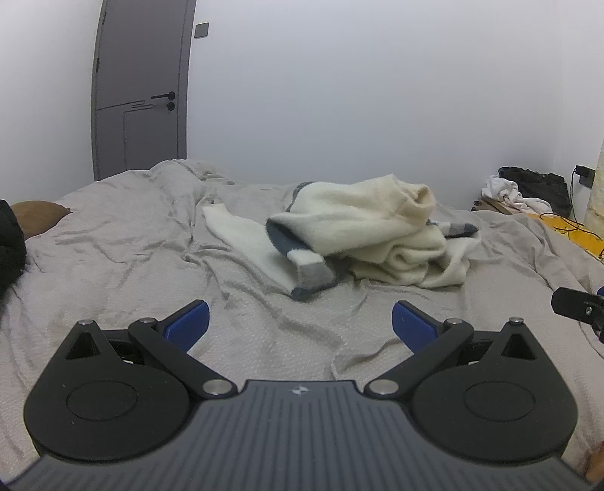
How long would a straight line from the wrinkled grey bedsheet @ (x=125, y=246) to the grey door @ (x=142, y=87) be? Tell me briefly.
Roughly 1.382 meters.
Is the crumpled cream garment @ (x=362, y=234) nearer to the camera than the spot at (x=341, y=28), or the other way round? Tell me briefly.
That would be the crumpled cream garment @ (x=362, y=234).
Any idea how far the crumpled cream garment @ (x=362, y=234) is from the spot at (x=291, y=356)? Tell me briefly.
My estimate is 0.197 meters.
Camera-to-spot at (x=307, y=230) range? Tell me briefly.
Roughly 0.384 meters from the viewpoint.
The grey door @ (x=142, y=87) and the wrinkled grey bedsheet @ (x=125, y=246): which of them is farther from the lens? Tell me briefly.
The grey door is the farther one.
Estimate the distance from the camera to the spot at (x=469, y=258). Tell me briefly.
Depth: 0.514 meters.
